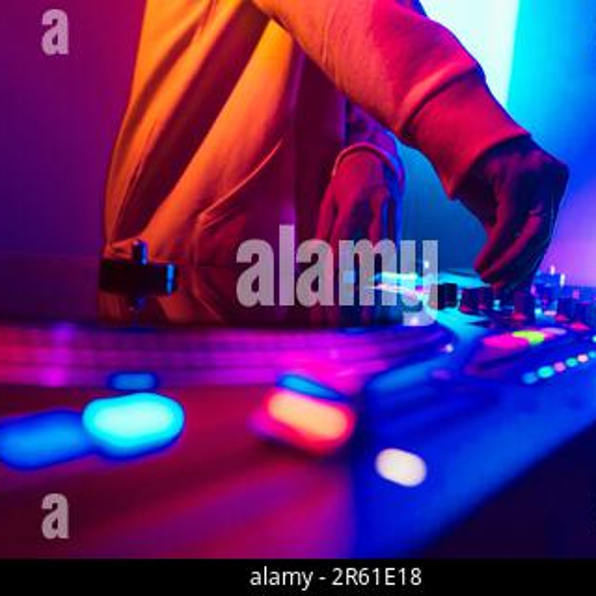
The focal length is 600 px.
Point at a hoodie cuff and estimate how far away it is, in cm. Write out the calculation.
Position in the image: (460, 129)
Endpoints: (433, 164), (490, 92)
Apparent span = sqrt((490 - 433)^2 + (164 - 92)^2) = 92 px
Actual span: about 8.5 cm
Distance = focal length * actual span / apparent span = 600 * 8.5 / 92 = 55.4 cm
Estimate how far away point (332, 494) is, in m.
0.330
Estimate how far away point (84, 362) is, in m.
0.461
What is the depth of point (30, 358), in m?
0.454
